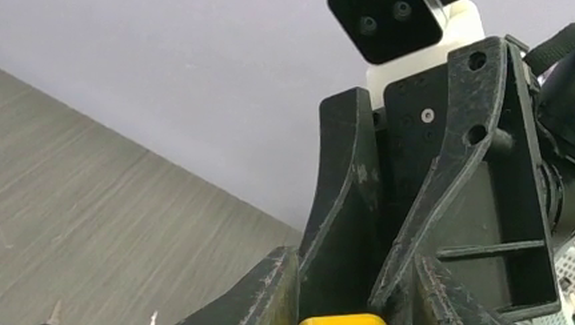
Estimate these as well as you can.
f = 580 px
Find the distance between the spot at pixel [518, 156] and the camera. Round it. 20 cm.
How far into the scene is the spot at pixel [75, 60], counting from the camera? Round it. 89 cm.
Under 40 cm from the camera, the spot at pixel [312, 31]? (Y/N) N.
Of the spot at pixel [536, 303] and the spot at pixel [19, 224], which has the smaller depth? The spot at pixel [536, 303].
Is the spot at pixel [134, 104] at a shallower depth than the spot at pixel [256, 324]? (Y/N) N.
